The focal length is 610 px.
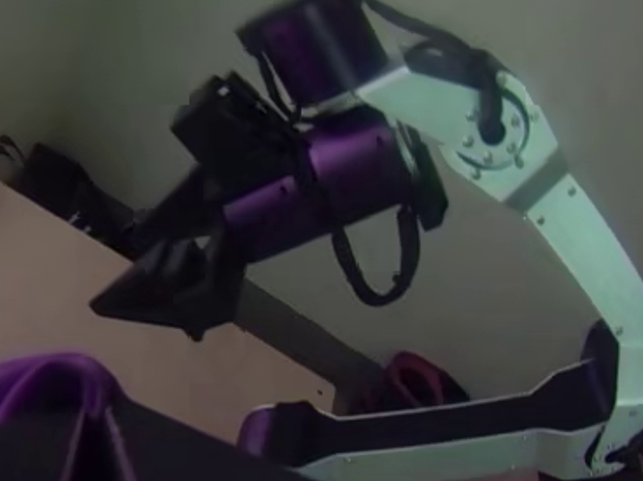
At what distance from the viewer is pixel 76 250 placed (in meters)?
0.645

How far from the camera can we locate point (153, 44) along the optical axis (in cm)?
166.4

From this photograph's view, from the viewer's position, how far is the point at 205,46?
5.398 feet

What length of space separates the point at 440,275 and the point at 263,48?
1614 millimetres

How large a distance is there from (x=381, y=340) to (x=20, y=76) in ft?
4.515

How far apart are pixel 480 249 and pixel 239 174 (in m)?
1.566

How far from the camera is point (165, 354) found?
608 mm

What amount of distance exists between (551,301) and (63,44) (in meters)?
1.673

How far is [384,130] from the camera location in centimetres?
32.1

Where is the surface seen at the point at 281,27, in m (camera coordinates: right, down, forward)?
(-0.015, -0.108, 0.297)

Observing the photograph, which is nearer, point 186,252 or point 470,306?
point 186,252

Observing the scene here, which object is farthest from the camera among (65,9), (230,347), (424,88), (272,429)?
(65,9)

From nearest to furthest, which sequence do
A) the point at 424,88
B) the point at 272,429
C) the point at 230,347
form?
1. the point at 424,88
2. the point at 272,429
3. the point at 230,347

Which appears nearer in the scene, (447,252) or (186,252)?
(186,252)

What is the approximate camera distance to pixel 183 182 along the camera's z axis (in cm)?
40.4

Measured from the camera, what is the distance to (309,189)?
0.334 meters

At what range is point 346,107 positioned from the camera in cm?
32.2

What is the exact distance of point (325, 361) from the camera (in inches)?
77.31

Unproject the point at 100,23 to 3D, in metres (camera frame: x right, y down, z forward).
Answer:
(-0.624, -0.662, 1.645)

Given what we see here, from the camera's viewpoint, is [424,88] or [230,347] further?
[230,347]

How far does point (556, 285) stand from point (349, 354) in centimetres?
73.3

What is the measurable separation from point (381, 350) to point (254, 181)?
1.732m

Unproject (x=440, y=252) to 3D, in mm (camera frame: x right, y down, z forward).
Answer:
(369, 35, 1824)
